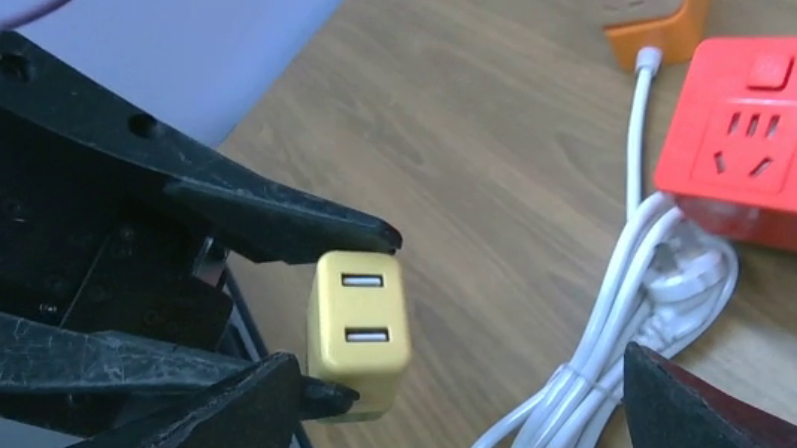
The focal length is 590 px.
* **which closer to hand, the orange socket block at (678, 35) or the red cube-shaped plastic plug adapter:** red cube-shaped plastic plug adapter
